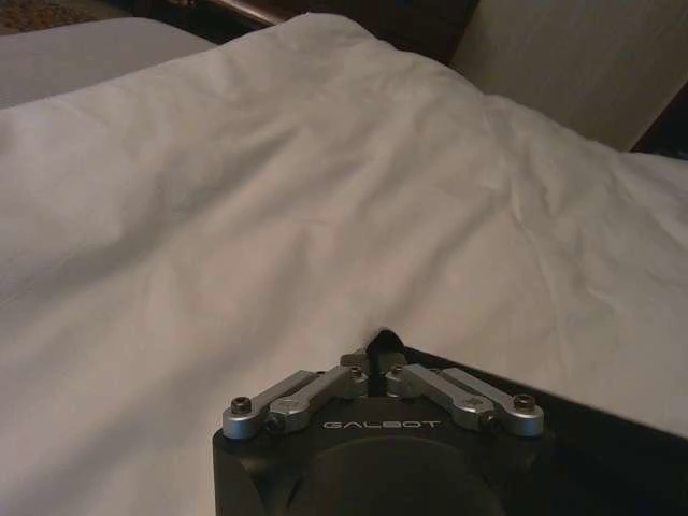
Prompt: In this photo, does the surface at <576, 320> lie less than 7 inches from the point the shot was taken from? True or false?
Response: false

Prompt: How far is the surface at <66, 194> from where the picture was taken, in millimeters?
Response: Somewhere near 256 millimeters.

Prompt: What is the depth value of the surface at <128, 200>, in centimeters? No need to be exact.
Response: Somewhere near 28 centimeters.

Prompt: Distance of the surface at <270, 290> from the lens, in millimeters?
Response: Looks like 287 millimeters.

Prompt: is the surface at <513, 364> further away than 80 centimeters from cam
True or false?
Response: false

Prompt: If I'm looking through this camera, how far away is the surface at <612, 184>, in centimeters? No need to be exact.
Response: 86 centimeters or so.

